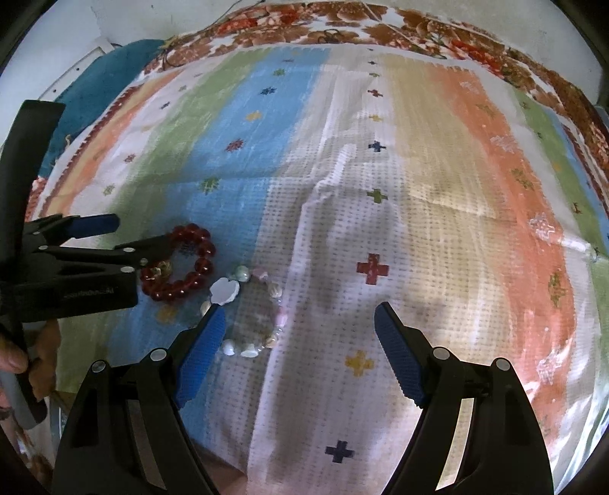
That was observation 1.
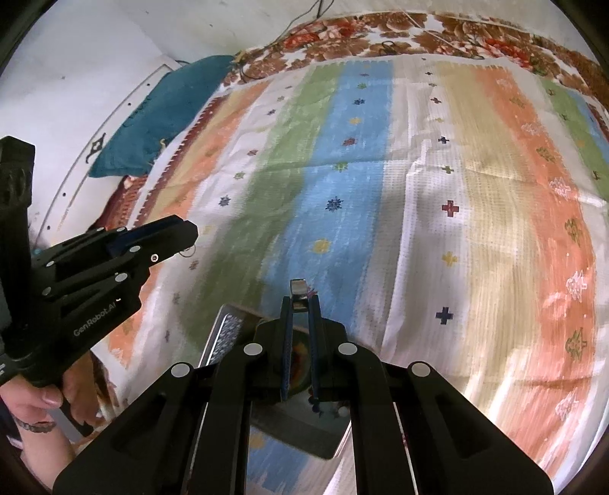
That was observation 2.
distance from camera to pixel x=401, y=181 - 25 cm
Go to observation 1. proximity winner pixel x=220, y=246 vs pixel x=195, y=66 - pixel x=220, y=246
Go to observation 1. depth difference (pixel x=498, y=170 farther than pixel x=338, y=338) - 4 cm
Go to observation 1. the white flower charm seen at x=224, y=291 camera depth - 15 cm
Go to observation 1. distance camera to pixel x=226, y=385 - 12 cm
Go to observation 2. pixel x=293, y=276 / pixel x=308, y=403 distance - 14 cm
